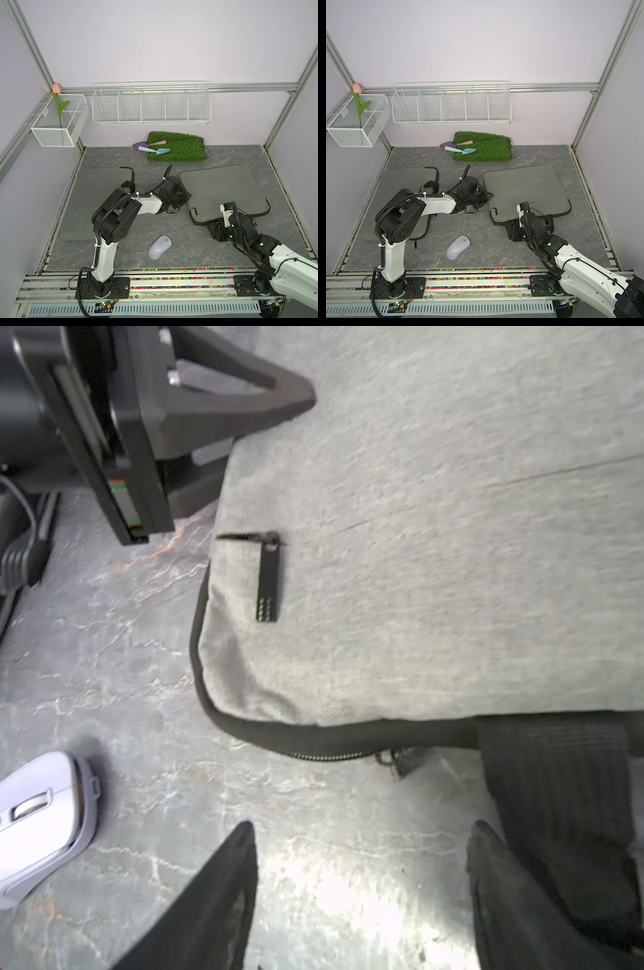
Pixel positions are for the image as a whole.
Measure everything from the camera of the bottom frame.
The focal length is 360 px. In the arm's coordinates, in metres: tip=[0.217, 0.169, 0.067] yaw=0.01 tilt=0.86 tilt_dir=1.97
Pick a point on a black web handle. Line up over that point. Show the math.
Black web handle: pixel (560, 770)
Going straight down, the gripper lands at: (414, 823)
Gap right in the image ≈ 0.052 m
Gap up in the image ≈ 0.018 m
Image right, in the arm's axes = (cos(yaw), sin(yaw)) = (cos(0.01), sin(0.01)) = (1.000, 0.010)
Image up, in the arm's axes = (-sin(yaw), cos(yaw)) = (-0.010, 1.000)
Move = gap right × image right + gap up × image up = 0.052 × (1.000, 0.010) + 0.018 × (-0.010, 1.000) = (0.052, 0.019) m
New position = tip + move = (0.217, 0.169) + (0.052, 0.019) = (0.269, 0.188) m
Distance to move = √(0.052² + 0.019²) = 0.055 m
Lined up before the move (within 0.02 m)? 0.055 ≥ 0.02, so no
